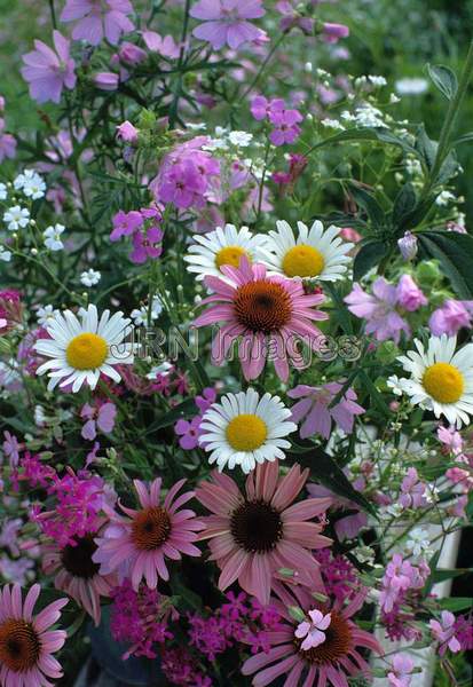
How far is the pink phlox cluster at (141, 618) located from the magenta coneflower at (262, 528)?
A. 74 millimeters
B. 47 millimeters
A

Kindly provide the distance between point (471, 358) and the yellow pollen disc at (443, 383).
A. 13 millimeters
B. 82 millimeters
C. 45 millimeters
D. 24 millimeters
D

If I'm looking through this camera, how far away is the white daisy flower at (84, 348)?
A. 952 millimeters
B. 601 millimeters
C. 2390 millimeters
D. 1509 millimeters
B

